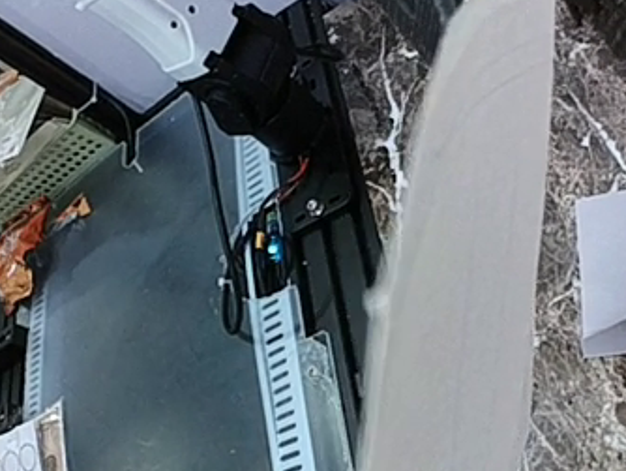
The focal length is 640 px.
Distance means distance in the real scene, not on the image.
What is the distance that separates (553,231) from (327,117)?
240 mm

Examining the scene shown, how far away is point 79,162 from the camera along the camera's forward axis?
0.813 metres

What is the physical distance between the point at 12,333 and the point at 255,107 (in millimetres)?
484

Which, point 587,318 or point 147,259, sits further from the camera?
point 147,259

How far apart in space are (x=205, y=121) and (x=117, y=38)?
0.152 m

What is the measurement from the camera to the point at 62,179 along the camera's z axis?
0.825m

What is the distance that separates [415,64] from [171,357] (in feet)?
1.134

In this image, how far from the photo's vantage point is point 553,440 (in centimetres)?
35.1

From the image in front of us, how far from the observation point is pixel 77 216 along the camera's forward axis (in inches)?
31.32

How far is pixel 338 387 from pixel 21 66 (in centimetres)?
53.2

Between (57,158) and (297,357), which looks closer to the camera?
(297,357)

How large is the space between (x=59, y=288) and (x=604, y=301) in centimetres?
63.5

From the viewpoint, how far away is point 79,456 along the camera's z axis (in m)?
0.606

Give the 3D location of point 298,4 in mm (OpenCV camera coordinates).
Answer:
(-17, -263, 701)

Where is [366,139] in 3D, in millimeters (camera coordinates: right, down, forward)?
(46, -83, 549)

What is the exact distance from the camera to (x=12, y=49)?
67.1 cm

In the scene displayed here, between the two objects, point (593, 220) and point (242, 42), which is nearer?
point (593, 220)

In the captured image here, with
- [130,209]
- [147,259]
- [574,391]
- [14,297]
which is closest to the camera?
[574,391]

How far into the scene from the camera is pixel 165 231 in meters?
0.666

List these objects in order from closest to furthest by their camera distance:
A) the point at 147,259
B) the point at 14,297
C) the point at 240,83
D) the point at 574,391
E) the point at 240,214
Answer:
the point at 574,391, the point at 240,83, the point at 240,214, the point at 147,259, the point at 14,297

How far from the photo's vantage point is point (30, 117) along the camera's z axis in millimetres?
729

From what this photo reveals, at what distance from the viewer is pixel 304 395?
1.543ft

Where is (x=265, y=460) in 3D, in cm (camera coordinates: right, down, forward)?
(-3.7, 17.1, 46.7)
